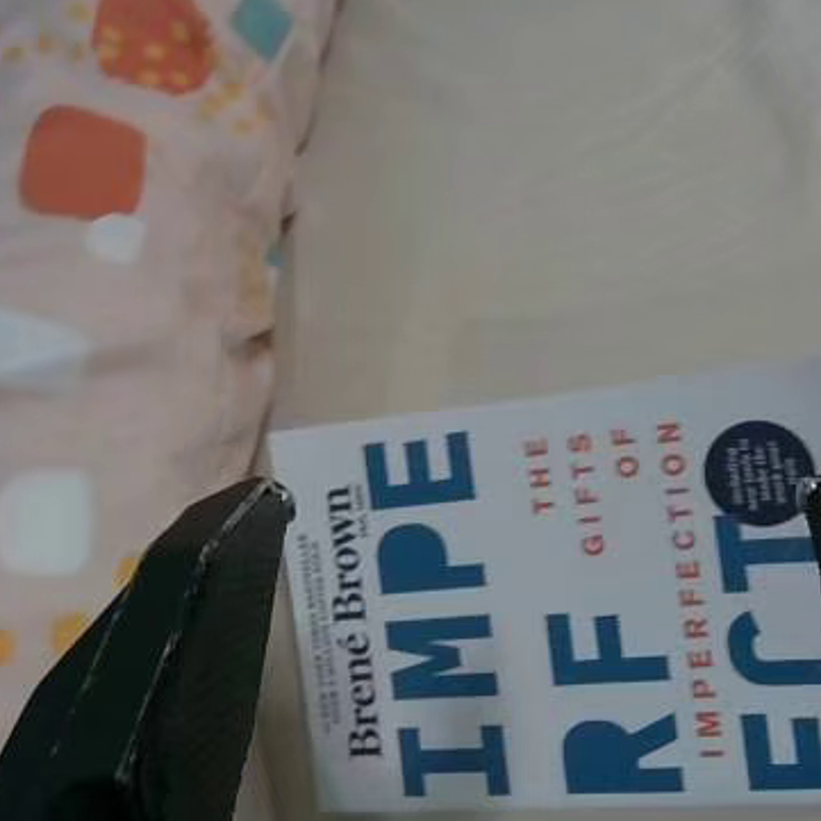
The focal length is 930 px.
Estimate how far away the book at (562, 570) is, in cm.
32.6
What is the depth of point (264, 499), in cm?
10.4
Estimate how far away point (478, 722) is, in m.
0.332
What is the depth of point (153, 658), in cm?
7.5
